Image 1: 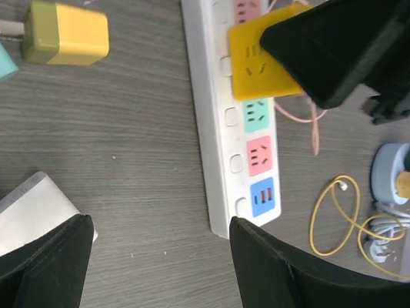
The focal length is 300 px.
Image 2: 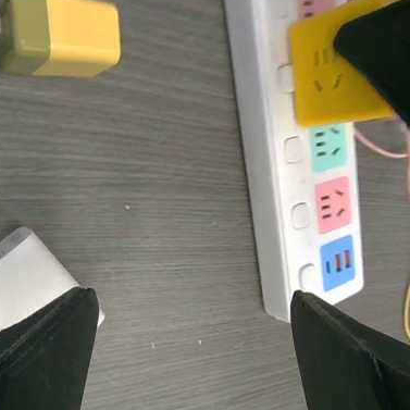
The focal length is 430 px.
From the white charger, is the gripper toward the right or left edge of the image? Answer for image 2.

right

